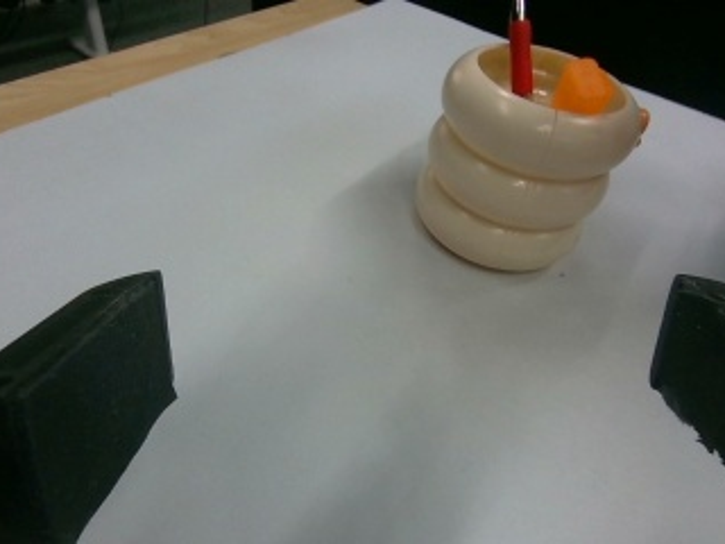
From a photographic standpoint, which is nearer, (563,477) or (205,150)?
(563,477)

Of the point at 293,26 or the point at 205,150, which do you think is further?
the point at 293,26

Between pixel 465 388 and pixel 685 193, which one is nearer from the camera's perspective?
pixel 465 388

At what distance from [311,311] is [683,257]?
0.255 metres

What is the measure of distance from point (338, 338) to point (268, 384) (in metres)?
0.041

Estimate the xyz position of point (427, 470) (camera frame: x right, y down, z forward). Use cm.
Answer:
(2.6, 8.1, 20.0)

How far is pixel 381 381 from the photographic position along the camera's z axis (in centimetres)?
22.6

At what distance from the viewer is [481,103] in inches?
9.18

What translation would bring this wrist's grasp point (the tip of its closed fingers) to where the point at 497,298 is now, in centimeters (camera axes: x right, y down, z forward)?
(6.5, 0.7, 16.2)

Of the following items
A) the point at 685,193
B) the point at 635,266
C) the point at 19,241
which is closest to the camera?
the point at 19,241

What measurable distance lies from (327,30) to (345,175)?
0.257 m

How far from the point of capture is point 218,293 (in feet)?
0.814

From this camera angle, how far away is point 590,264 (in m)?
0.308

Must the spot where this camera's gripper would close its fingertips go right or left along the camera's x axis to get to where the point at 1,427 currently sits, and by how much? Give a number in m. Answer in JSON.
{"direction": "left", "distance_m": 0.051}

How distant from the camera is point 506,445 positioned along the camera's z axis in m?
0.213

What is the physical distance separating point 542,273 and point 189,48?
0.398m

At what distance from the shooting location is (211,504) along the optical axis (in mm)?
179

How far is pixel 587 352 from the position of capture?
257 millimetres

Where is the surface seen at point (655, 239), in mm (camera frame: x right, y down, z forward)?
(203, -23, 338)

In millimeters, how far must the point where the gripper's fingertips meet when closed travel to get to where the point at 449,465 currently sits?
118

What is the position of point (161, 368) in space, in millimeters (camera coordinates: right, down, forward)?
(-33, 16, 82)

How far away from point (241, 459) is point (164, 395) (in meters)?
0.123

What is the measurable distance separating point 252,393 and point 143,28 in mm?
2069

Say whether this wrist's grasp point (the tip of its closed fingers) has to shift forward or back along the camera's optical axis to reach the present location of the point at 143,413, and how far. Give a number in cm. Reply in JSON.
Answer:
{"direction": "back", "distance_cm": 3.5}

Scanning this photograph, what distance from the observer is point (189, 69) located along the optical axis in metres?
0.408

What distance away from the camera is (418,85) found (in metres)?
0.450

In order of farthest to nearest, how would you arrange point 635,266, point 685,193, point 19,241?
1. point 685,193
2. point 635,266
3. point 19,241
